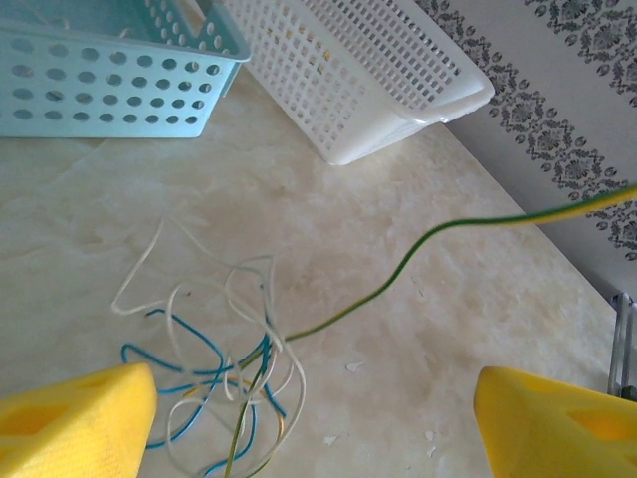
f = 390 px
Given the fingertips' 30 centimeters straight-line range, does the pale blue basket at (113, 69) lie in range? Yes or no?

Yes.

State whether the white basket at (363, 74) lies to the right or left of the pale blue basket at (113, 69) as seen in the image.

Right.

In the camera frame, which vertical direction should the end effector take to reach the white basket at (363, 74): down or up?

Up.

